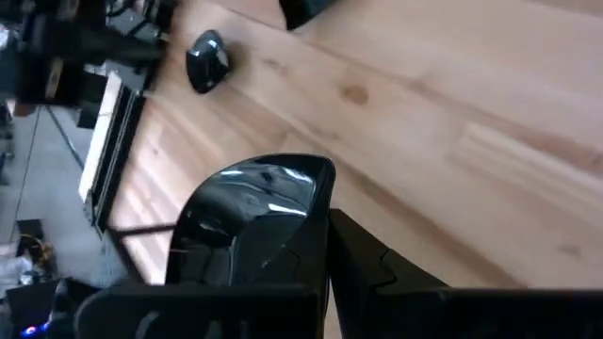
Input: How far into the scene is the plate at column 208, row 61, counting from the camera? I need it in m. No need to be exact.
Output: Roughly 0.43 meters.
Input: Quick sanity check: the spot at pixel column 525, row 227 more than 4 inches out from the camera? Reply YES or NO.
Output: YES.
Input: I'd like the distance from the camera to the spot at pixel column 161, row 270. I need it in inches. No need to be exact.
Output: Roughly 21 inches.
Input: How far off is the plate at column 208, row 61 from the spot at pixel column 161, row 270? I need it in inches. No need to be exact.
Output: Roughly 14 inches.
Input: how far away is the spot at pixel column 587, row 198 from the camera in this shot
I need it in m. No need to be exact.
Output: Roughly 0.20 meters.
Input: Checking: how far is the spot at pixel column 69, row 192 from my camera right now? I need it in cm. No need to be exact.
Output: Roughly 327 centimeters.
